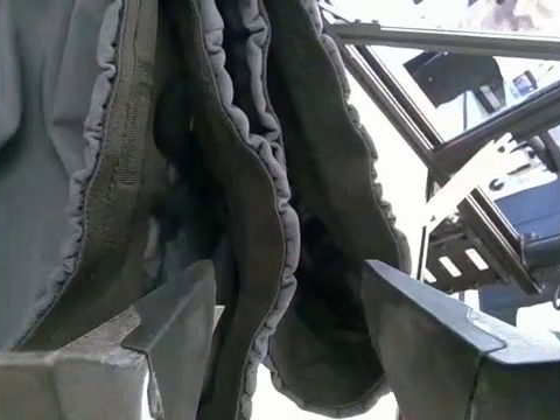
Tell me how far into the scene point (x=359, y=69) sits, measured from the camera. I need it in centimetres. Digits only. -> 50.3
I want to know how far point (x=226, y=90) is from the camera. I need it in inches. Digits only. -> 4.3
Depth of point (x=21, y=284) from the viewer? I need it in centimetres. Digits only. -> 15.9
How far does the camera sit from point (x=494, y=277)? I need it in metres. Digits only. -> 0.626
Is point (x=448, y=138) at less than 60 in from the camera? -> Yes
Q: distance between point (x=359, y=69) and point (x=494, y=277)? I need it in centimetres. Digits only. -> 39.6
